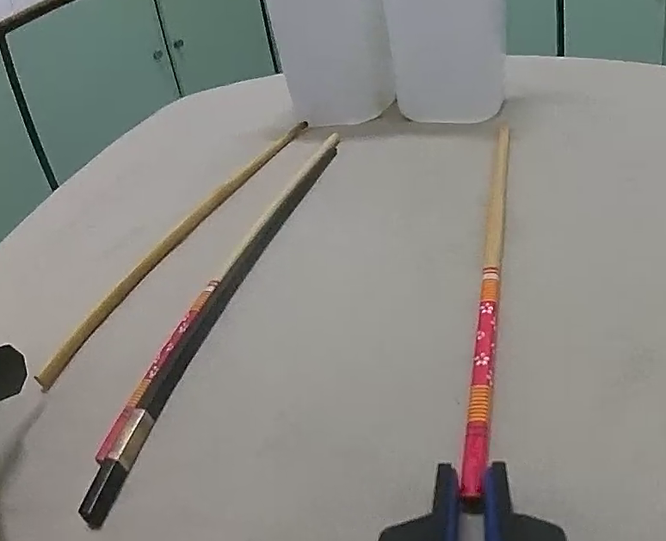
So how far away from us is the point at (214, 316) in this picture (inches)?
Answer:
around 8.0 in
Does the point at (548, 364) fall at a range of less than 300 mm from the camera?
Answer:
yes
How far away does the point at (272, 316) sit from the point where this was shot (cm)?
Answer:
around 19.5 cm
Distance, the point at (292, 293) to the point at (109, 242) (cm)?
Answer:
around 15.3 cm
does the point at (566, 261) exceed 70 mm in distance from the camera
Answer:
yes
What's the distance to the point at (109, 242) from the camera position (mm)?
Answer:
around 295 mm
